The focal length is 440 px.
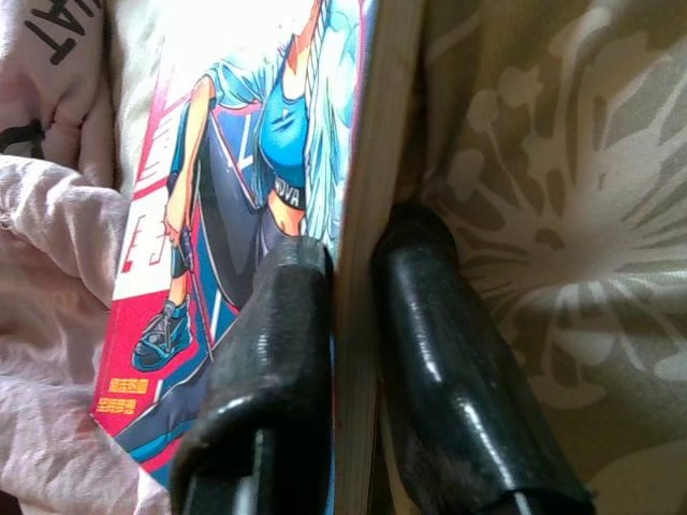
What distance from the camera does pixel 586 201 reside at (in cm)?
7.8

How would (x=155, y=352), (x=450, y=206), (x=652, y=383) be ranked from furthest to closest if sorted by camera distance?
1. (x=155, y=352)
2. (x=450, y=206)
3. (x=652, y=383)

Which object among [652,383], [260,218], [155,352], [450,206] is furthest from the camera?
[155,352]

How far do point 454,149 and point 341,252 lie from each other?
0.113 ft

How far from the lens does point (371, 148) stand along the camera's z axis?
0.080 meters

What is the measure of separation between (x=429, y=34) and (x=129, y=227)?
0.173 m

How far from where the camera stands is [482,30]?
0.078 meters

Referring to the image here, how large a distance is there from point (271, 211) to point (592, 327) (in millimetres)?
85

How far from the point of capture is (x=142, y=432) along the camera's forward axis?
0.546 feet

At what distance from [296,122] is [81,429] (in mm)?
153

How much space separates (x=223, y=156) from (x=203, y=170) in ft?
0.051

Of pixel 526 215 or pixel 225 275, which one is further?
pixel 225 275

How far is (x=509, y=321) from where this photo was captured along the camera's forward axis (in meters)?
0.085

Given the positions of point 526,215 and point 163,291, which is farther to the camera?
point 163,291

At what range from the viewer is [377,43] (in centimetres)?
7.8

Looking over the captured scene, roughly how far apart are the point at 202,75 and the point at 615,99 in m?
0.160

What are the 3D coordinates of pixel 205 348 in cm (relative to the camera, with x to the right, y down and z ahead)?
(-4.6, 3.2, 14.6)

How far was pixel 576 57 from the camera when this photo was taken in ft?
0.252

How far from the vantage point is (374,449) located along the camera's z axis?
0.302 ft

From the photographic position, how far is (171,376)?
16.1 centimetres

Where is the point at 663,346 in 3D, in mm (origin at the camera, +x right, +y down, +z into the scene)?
(54, 16, 72)

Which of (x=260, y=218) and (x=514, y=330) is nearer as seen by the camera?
(x=514, y=330)

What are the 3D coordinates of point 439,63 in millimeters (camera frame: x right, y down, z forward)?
(18, -36, 82)
